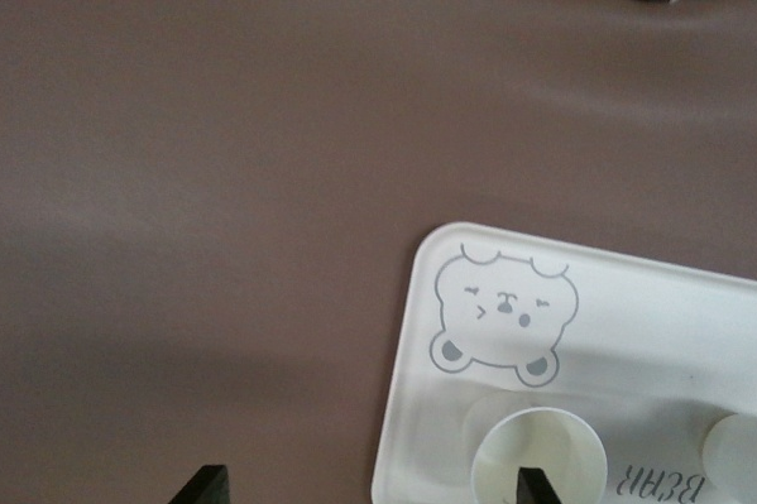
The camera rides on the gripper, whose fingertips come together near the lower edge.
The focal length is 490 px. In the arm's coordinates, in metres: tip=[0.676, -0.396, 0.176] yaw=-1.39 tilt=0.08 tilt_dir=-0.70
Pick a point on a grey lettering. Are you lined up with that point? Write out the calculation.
Grey lettering: at (683, 486)
Where the gripper would land: (372, 389)
Gap right in the picture: about 0.227 m
Gap up in the picture: about -0.079 m
Picture right, in the arm's axes = (cos(yaw), sin(yaw)) = (cos(-1.39), sin(-1.39)) = (0.180, -0.984)
Picture up, in the arm's axes = (-sin(yaw), cos(yaw)) = (0.984, 0.180)
Move = gap right * picture right + gap up * picture up = 0.227 * (0.180, -0.984) + (-0.079) * (0.984, 0.180) = (-0.037, -0.238) m
New position = tip + move = (0.676, -0.396) + (-0.037, -0.238) = (0.639, -0.634) m
Length of the move = sqrt((-0.037)^2 + (-0.238)^2) = 0.241 m
Lined up (within 0.02 m)? 0.241 >= 0.02, so no
